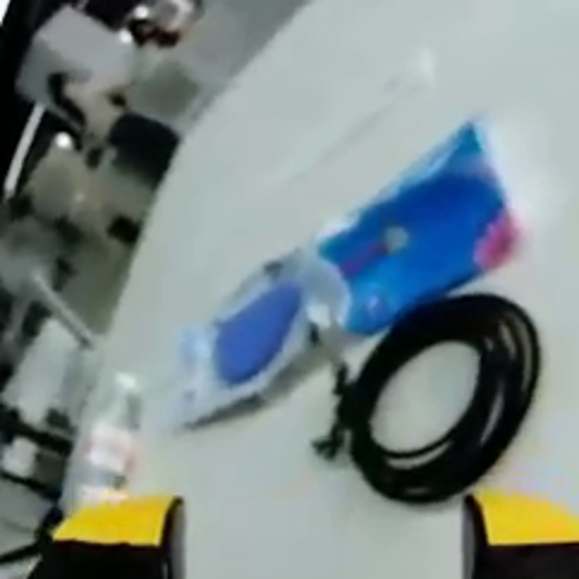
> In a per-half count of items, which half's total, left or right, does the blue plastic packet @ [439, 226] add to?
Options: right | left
right
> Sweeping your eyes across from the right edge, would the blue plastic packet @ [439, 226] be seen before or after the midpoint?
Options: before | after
before
